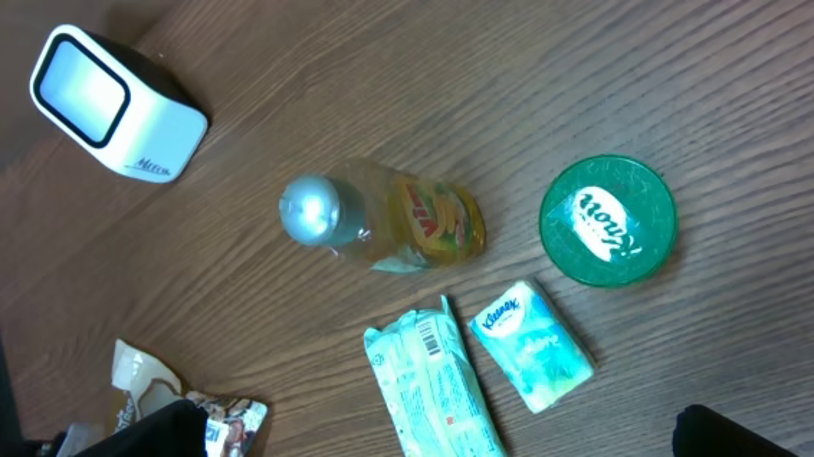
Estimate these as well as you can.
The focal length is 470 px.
Q: If the rule is 'grab the snack packet located at x=416, y=351 unless it is closer to the camera than the lid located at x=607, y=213', should the snack packet located at x=416, y=351 be grabbed?
A) no
B) yes
A: B
Q: Swinging the camera left or right would put the lid closer to the centre of view. Which is it?
A) right
B) left
A: A
Q: In a top-to-bottom list of what's in the photo, would the snack packet located at x=416, y=351 be placed after the lid?
A) yes
B) no
A: A
Q: If you covered the left half of this photo with your hand, would most of the lid still be visible?
A) no
B) yes
A: B
Q: If the lid gets picked up only if it is not farther from the camera than the snack packet located at x=416, y=351, does the lid get picked up?
A) yes
B) no
A: A
